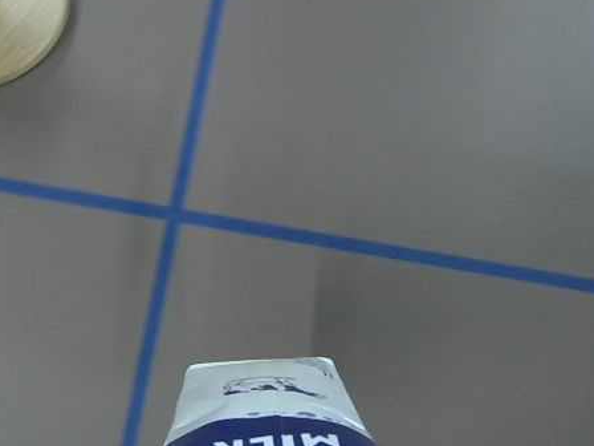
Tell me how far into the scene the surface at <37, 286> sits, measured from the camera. around 40.7 centimeters
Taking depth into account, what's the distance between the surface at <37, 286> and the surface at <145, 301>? around 7.3 centimeters
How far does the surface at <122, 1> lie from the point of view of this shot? around 45.0 centimeters
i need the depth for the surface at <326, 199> around 44.7 centimeters
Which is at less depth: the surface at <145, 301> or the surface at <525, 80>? the surface at <145, 301>
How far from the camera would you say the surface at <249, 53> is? around 45.7 centimeters
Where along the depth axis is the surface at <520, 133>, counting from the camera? around 47.8 centimeters
